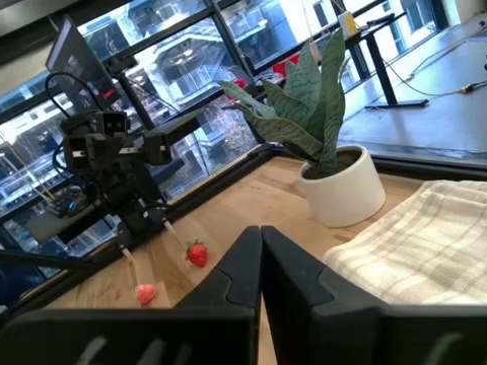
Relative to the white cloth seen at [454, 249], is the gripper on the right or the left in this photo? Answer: left
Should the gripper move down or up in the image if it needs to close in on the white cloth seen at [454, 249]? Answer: down
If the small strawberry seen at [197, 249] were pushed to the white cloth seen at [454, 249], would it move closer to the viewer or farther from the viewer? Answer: closer
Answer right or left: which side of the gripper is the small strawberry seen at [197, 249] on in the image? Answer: left
